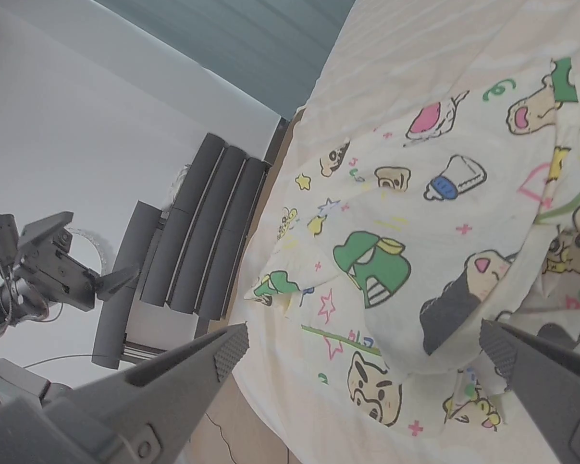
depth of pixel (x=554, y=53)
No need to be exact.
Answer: 93 mm
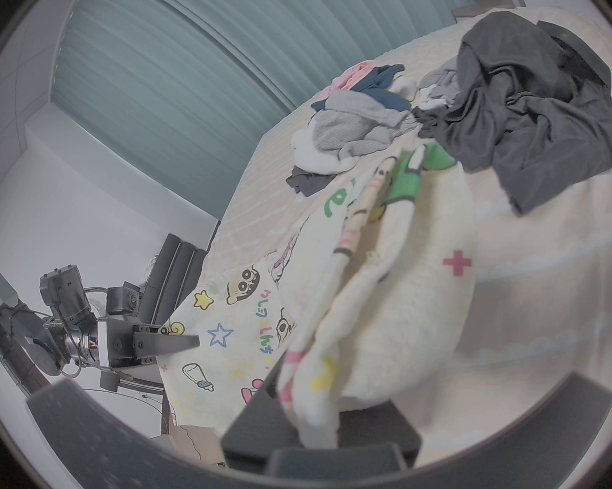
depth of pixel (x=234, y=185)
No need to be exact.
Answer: 1851 mm
